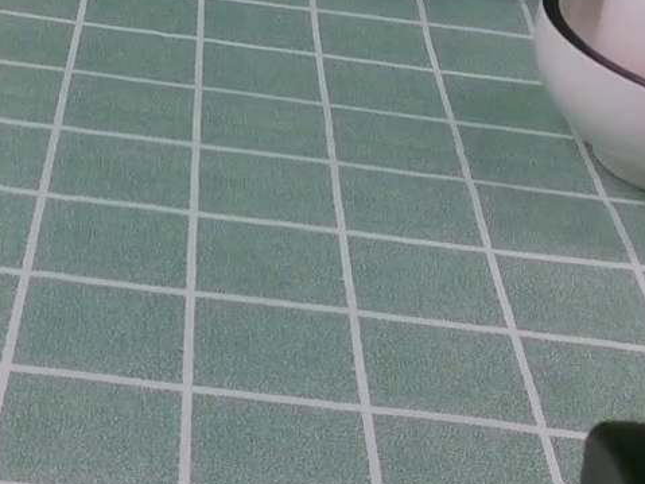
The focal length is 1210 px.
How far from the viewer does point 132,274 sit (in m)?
0.353

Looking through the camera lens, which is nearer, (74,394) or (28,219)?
(74,394)

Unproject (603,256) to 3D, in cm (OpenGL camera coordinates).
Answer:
(9.1, -0.5, -40.8)

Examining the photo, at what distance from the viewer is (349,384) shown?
33.4 centimetres

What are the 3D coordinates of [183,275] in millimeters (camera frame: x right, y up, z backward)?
(-41, -10, -356)

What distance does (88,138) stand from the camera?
40.6cm

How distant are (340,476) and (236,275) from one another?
0.260ft

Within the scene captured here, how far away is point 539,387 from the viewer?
0.348 m

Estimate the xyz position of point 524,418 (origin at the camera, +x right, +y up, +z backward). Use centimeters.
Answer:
(5.4, -4.7, -33.7)

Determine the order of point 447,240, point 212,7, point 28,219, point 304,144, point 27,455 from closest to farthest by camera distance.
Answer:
1. point 27,455
2. point 28,219
3. point 447,240
4. point 304,144
5. point 212,7

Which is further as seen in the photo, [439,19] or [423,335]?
[439,19]

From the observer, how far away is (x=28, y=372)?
31.3 cm

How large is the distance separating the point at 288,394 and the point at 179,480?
0.145ft

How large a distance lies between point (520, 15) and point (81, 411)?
31.8 centimetres

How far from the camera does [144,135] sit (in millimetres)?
414

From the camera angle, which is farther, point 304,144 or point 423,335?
point 304,144

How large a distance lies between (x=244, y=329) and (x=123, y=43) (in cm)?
16.6

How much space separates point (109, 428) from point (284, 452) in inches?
1.75

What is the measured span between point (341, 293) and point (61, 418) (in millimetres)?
99

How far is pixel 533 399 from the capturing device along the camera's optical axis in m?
0.344

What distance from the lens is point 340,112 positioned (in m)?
0.450

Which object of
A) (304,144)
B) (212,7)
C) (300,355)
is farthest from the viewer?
(212,7)

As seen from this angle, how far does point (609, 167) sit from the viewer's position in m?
0.444
